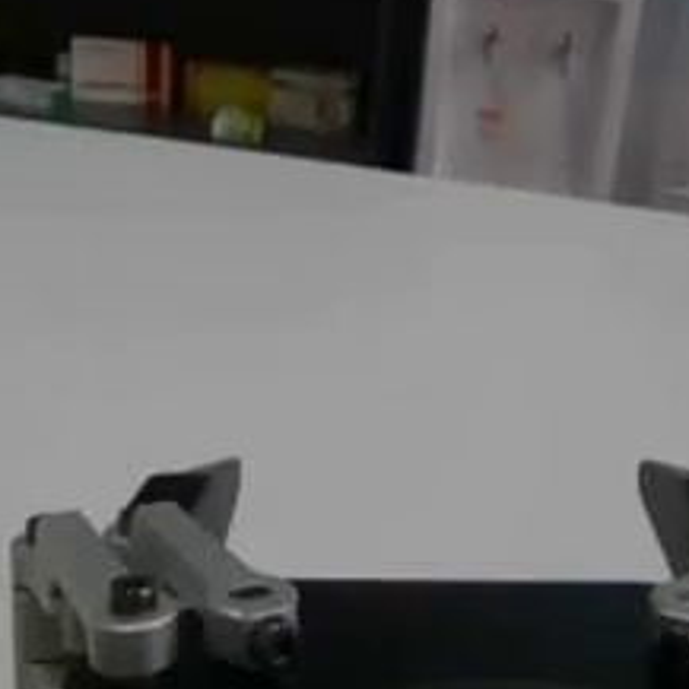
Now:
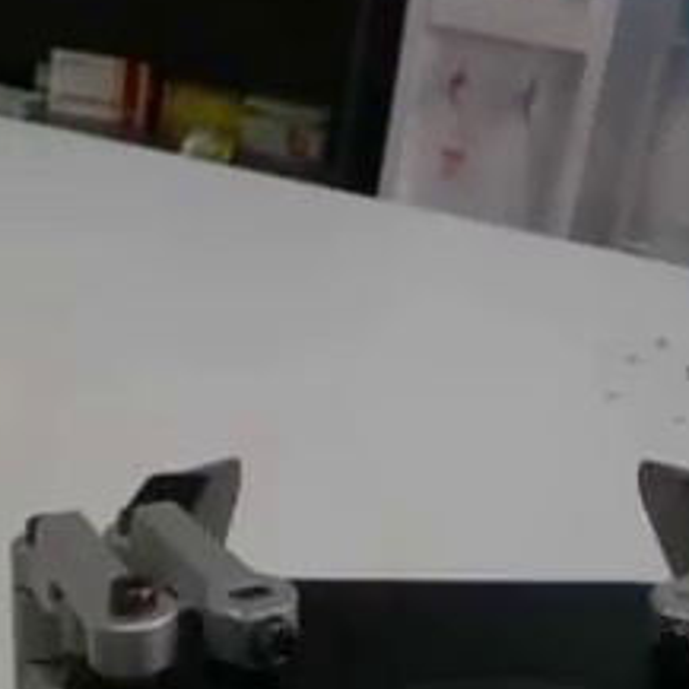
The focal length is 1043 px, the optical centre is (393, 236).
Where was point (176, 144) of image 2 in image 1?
[204, 123]
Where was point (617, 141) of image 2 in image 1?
[652, 87]
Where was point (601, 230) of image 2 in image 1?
[643, 181]
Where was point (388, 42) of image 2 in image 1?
[411, 4]
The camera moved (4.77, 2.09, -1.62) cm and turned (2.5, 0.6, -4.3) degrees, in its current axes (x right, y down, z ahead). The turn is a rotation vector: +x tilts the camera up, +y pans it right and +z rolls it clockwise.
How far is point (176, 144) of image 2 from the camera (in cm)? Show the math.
Same point in image 1: (204, 123)
Lens distortion: small
Without the rotation = (204, 123) rotated by (-2.5, -0.6, 4.3) degrees = (201, 154)
Disparity in x = 201 - 176 = 25 px
Pixels from centre = 201 - 393 = -192 px
Depth = (focal length · move right - pixels from centre · move ahead) / disparity = (1043 · 4.77 - (-192) · (-1.62)) / 25 = (4975.11 - 311.04) / 25 = 4664.07 / 25 = 186.6 cm
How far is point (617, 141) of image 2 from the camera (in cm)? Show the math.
Same point in image 1: (652, 87)
Lens distortion: small
Without the rotation = (652, 87) rotated by (-2.5, -0.6, 4.3) degrees = (648, 153)
Disparity in x = 648 - 617 = 31 px
Pixels from centre = 648 - 393 = 255 px
Depth = (focal length · move right - pixels from centre · move ahead) / disparity = (1043 · 4.77 - 255 · (-1.62)) / 31 = (4975.11 - (-413.1)) / 31 = 5388.21 / 31 = 173.8 cm
